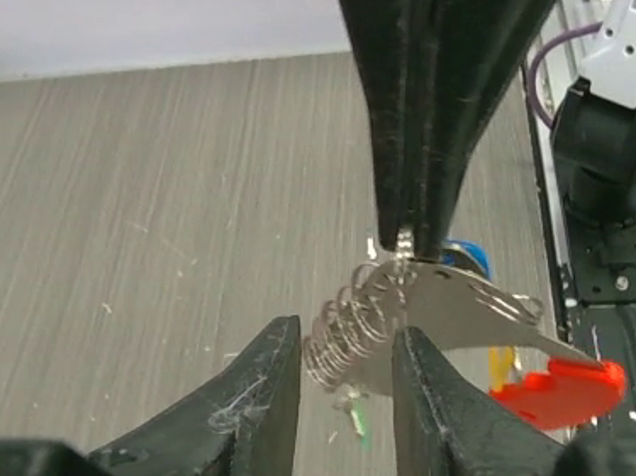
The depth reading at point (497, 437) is 8 cm.
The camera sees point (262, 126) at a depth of 72 cm.
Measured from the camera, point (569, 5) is 73 cm away.
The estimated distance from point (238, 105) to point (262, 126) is 5 cm.
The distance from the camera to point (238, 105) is 74 cm.
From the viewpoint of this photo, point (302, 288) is 59 cm away.
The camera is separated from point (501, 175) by 62 cm.
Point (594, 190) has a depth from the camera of 52 cm.
